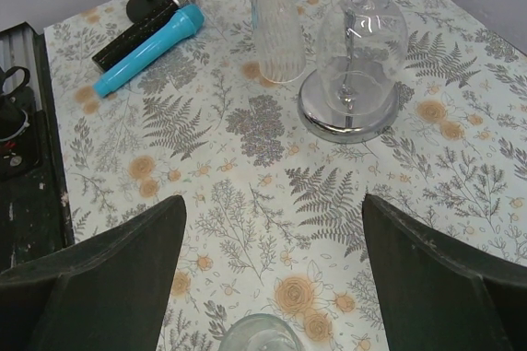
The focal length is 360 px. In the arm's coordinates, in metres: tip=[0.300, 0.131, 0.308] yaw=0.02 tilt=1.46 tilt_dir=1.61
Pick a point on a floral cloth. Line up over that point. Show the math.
Floral cloth: at (474, 157)
Spot straight below the gripper: (311, 323)
Offset right in the picture ≈ 0.220 m
Offset up in the picture ≈ 0.192 m
Picture right, in the arm's axes = (cos(yaw), sin(yaw)) = (cos(0.02), sin(0.02)) = (1.000, 0.020)
Picture up, in the arm's axes = (-sin(yaw), cos(yaw)) = (-0.020, 1.000)
Move = offset right * picture right + offset up * picture up = 0.220 * (1.000, 0.020) + 0.192 * (-0.020, 1.000) = (0.216, 0.196) m
New position = tip + move = (0.300, 0.131) + (0.216, 0.196) = (0.516, 0.327) m
Distance to move = sqrt(0.216^2 + 0.196^2) = 0.292 m
Already lined up (within 0.02 m)? 0.292 >= 0.02, so no
